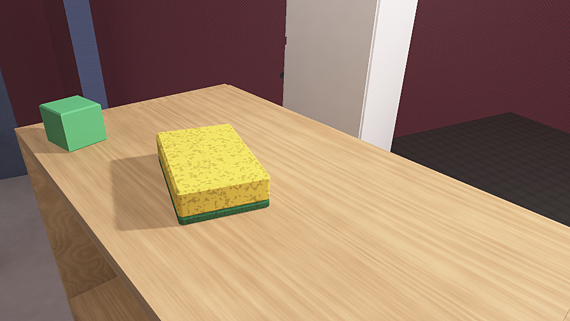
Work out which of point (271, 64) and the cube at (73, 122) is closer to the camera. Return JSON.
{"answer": "cube at (73, 122)"}

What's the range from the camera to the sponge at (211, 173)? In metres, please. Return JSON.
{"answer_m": 0.275}

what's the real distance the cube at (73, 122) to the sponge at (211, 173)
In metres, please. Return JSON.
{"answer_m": 0.156}

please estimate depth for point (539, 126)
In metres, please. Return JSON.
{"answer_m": 1.702}

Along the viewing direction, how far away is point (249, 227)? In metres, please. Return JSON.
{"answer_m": 0.267}

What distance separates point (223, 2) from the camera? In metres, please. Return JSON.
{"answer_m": 2.597}

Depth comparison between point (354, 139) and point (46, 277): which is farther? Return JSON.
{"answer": "point (46, 277)"}

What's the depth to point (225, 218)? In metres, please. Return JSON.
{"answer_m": 0.274}

